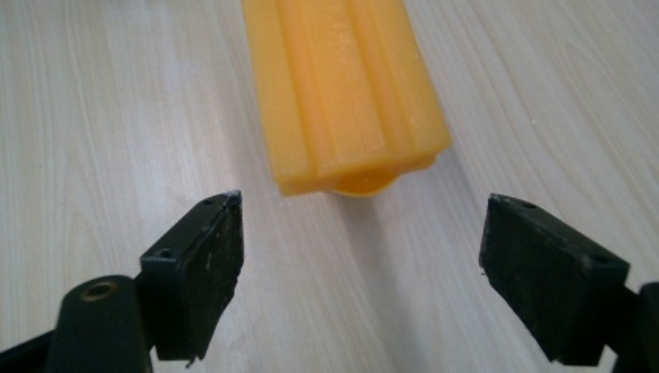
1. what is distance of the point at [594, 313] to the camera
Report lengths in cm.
6.5 centimeters
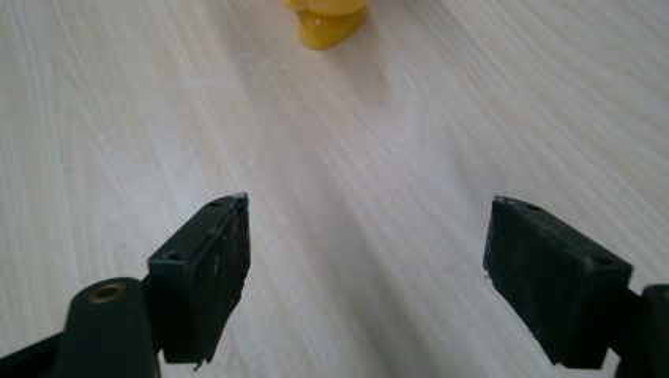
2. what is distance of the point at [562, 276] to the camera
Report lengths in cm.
7.0 centimeters
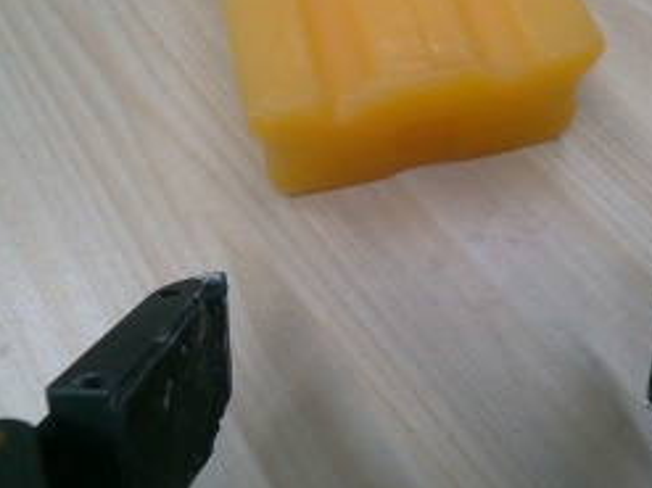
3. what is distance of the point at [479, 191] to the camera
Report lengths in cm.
13.3 centimeters
